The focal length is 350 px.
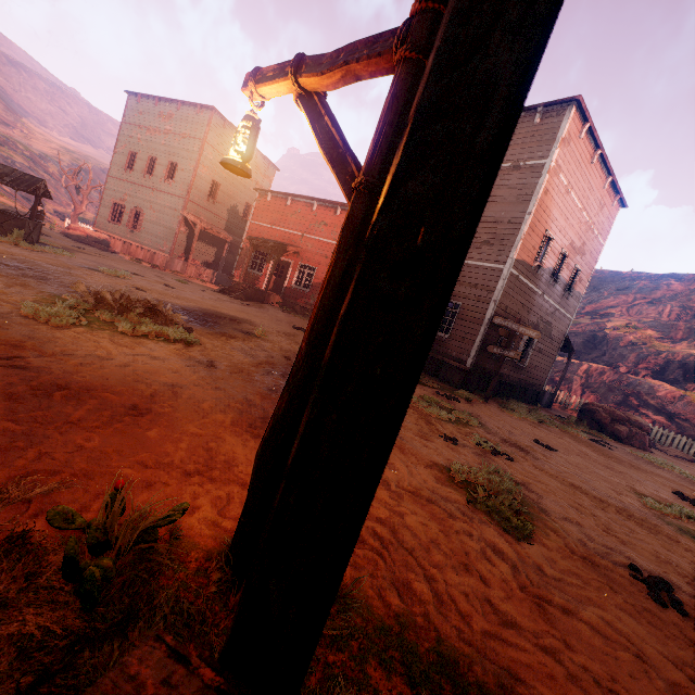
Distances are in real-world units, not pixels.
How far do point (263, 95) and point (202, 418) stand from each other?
10.2 feet

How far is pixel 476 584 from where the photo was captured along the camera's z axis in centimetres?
268

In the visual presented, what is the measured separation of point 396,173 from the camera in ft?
1.82

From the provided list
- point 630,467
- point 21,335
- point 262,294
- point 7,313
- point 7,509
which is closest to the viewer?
point 7,509

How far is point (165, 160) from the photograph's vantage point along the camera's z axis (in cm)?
2427

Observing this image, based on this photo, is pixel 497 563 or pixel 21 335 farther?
pixel 21 335

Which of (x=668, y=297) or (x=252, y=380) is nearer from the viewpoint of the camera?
(x=252, y=380)

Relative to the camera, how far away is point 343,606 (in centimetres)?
199

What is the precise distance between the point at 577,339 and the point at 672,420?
14517 mm

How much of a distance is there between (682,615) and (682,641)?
0.63 m

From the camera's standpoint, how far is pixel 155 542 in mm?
1860

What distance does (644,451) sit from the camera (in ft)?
49.4

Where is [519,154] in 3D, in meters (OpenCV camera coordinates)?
(6.67, -7.47, 13.46)

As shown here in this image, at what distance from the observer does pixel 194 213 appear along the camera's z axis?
24.6 meters

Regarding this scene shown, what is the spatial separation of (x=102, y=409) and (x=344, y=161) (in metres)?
3.12

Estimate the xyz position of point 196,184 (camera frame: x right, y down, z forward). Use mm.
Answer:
(-10394, -11214, 23844)

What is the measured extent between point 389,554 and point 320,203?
2094cm

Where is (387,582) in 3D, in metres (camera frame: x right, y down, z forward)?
(0.27, 1.60, 2.37)

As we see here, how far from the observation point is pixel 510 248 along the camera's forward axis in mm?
13016

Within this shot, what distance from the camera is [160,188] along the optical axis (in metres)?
24.4

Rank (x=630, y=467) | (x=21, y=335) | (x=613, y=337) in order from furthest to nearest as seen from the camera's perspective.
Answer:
(x=613, y=337)
(x=630, y=467)
(x=21, y=335)

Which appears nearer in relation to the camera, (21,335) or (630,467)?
(21,335)

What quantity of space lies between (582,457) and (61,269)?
49.1 feet
